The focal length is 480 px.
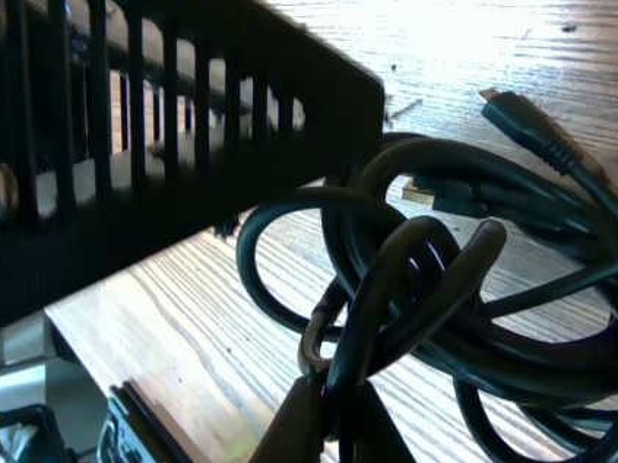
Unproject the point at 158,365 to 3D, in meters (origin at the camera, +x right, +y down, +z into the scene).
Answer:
(-0.137, 0.123, 0.444)

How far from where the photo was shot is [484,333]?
12.0 cm

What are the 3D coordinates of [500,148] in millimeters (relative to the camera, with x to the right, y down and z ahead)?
(77, -33, 184)

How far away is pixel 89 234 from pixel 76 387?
290.6 cm

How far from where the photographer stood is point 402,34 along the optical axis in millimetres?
212

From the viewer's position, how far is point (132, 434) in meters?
0.436

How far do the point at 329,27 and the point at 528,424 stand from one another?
0.208m

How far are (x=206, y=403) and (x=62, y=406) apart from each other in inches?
100.81

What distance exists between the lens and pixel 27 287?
6.1 cm

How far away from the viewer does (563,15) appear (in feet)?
0.531

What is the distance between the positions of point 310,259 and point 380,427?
0.204m

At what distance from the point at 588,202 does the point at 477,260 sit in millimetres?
68

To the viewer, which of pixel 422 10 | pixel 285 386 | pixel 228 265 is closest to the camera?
pixel 422 10

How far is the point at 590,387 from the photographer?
0.391 ft

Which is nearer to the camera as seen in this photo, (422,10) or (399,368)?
(422,10)

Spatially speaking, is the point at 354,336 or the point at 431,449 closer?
the point at 354,336

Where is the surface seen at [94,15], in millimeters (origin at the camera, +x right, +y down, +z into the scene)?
(-31, -31, 69)

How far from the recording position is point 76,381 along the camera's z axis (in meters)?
2.586

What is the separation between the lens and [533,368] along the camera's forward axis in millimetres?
121

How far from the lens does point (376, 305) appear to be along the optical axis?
0.091 m

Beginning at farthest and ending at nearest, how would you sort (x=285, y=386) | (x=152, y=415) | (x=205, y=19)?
(x=152, y=415), (x=285, y=386), (x=205, y=19)

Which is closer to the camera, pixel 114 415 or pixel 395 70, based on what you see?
pixel 395 70

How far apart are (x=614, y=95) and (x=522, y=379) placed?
102 millimetres
